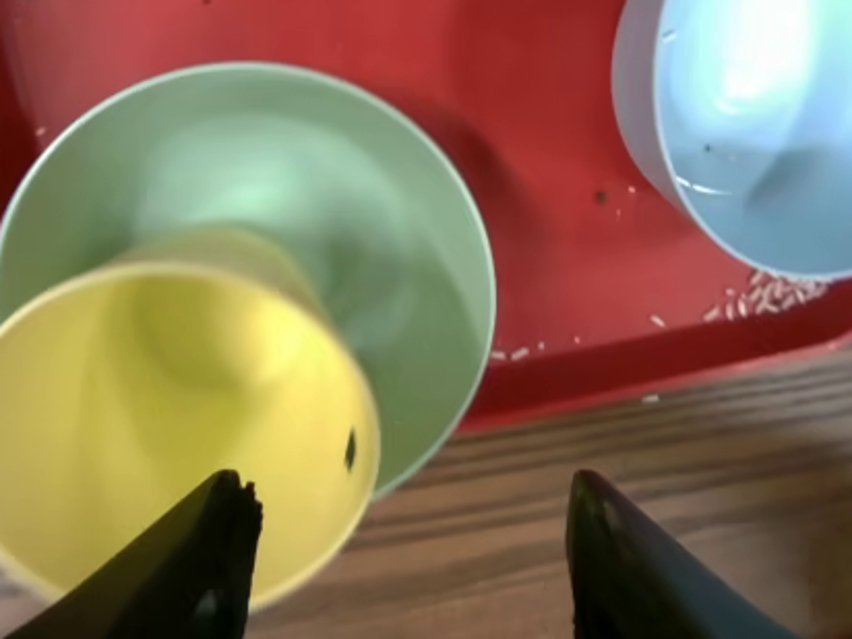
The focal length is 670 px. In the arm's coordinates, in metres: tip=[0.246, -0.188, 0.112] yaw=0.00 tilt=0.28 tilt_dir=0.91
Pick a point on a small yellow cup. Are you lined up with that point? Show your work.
Small yellow cup: pixel (164, 422)
Spot straight below the gripper: (375, 402)
Gap right in the image ≈ -0.050 m
Gap up in the image ≈ -0.028 m
Image right, in the arm's axes = (cos(yaw), sin(yaw)) = (cos(0.00), sin(0.00)) = (1.000, 0.000)
Image up, in the arm's axes = (-sin(yaw), cos(yaw)) = (0.000, 1.000)
Move = gap right × image right + gap up × image up = -0.050 × (1.000, 0.000) + (-0.028) × (0.000, 1.000) = (-0.050, -0.028) m
Goal = tip + move = (0.246, -0.188) + (-0.050, -0.028) = (0.196, -0.216) m
Distance to move = √((-0.050)² + (-0.028)²) = 0.057 m
Lined up (within 0.02 m)? 0.057 ≥ 0.02, so no
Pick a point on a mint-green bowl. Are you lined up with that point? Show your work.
Mint-green bowl: pixel (348, 205)
Spot straight below the gripper: (375, 402)
Gap right in the image ≈ 0.002 m
Gap up in the image ≈ 0.027 m
Image right, in the arm's axes = (cos(yaw), sin(yaw)) = (cos(0.00), sin(0.00)) = (1.000, 0.000)
Image up, in the arm's axes = (-sin(yaw), cos(yaw)) = (0.000, 1.000)
Move = gap right × image right + gap up × image up = 0.002 × (1.000, 0.000) + 0.027 × (0.000, 1.000) = (0.002, 0.027) m
Goal = tip + move = (0.246, -0.188) + (0.002, 0.027) = (0.248, -0.161) m
Distance to move = √(0.002² + 0.027²) = 0.027 m
Lined up (within 0.02 m)? 0.027 ≥ 0.02, so no
